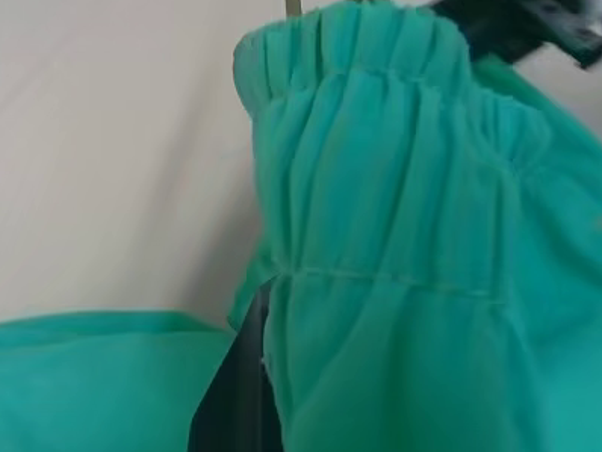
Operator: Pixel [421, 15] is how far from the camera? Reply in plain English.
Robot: 8.3 centimetres.
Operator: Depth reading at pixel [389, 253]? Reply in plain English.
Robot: Somewhere near 6.7 centimetres.
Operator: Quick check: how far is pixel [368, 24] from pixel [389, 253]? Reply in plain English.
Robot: Approximately 3.2 centimetres.
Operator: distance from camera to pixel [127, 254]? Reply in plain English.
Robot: The camera is 27.5 centimetres from pixel [127, 254].
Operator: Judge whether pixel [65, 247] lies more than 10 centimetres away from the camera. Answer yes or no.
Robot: Yes.
